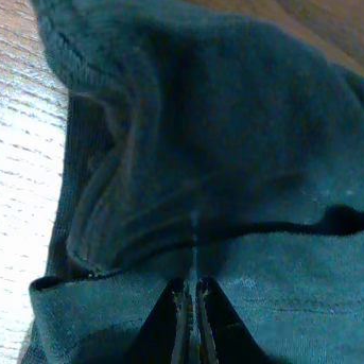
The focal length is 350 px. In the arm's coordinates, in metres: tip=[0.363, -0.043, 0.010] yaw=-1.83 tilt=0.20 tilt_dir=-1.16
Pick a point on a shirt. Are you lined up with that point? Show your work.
Shirt: pixel (255, 141)
Spot straight below the gripper: (185, 271)
Gap right in the picture ≈ 0.020 m
Gap up in the picture ≈ 0.039 m
Picture right, in the arm's axes = (cos(yaw), sin(yaw)) = (cos(-1.83), sin(-1.83)) = (-0.256, -0.967)
Picture up, in the arm's axes = (-sin(yaw), cos(yaw)) = (0.967, -0.256)
Move = gap right × picture right + gap up × picture up = 0.020 × (-0.256, -0.967) + 0.039 × (0.967, -0.256) = (0.033, -0.029) m
New position = tip + move = (0.363, -0.043) + (0.033, -0.029) = (0.396, -0.072) m
Length of the move = √(0.033² + (-0.029)²) = 0.044 m
Lined up (within 0.02 m)? 0.044 ≥ 0.02, so no
